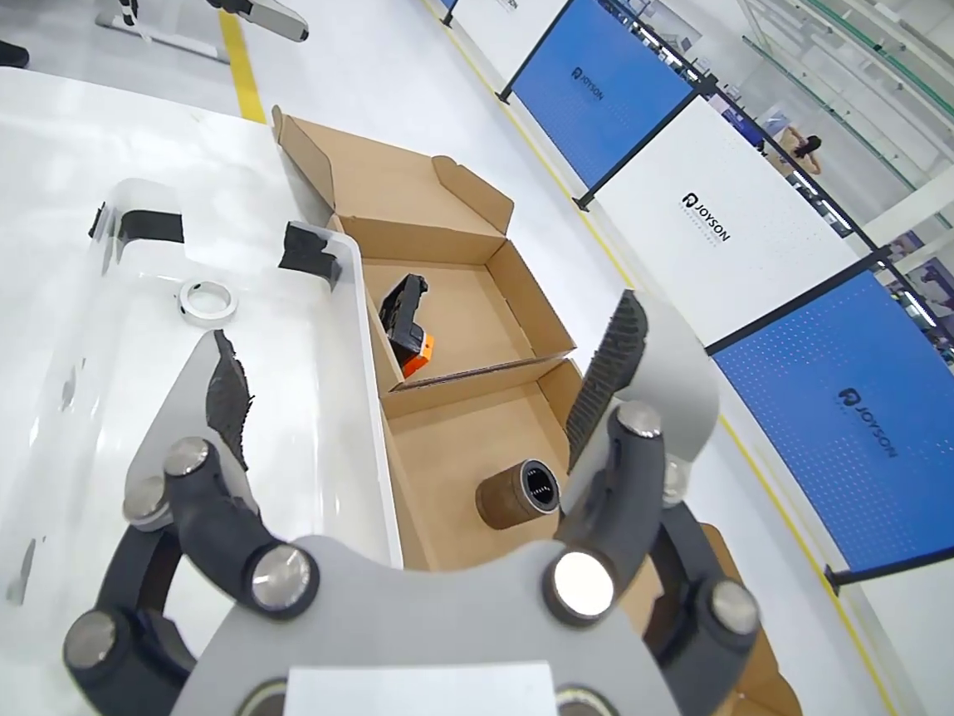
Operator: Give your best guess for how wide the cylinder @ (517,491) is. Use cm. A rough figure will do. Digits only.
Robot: 5
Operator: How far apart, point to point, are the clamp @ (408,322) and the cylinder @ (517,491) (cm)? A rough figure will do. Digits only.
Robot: 19
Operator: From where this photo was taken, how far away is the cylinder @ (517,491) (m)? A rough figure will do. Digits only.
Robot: 0.37
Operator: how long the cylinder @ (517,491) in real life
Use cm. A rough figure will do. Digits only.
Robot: 8
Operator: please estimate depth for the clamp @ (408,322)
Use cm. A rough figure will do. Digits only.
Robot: 42
